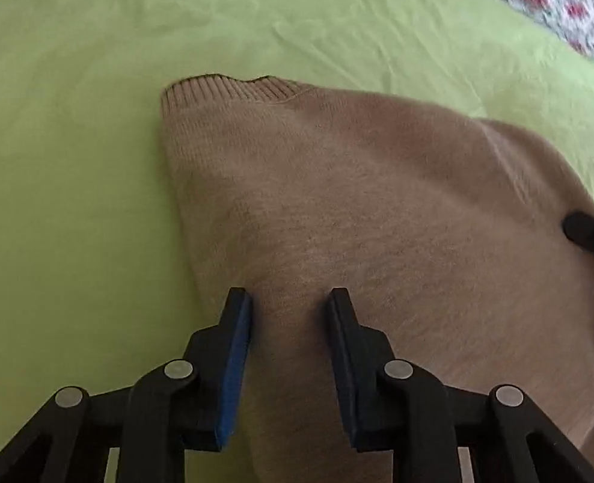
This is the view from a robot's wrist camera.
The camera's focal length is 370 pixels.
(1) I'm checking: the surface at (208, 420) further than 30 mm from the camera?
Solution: yep
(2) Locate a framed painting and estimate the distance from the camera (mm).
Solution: This photo doesn't show any framed painting.
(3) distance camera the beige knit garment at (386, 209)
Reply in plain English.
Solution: Approximately 160 mm.
